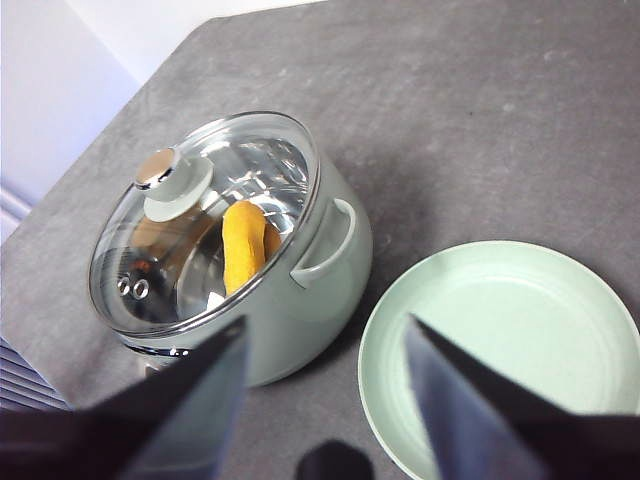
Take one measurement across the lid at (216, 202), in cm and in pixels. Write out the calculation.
True size ≈ 24.1 cm
Opposite edges: (110, 324), (291, 118)
Size in the image = √((291 - 110)² + (324 - 118)²) = 274 px
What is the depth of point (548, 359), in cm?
33.2
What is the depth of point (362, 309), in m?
0.434
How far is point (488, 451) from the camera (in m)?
0.082
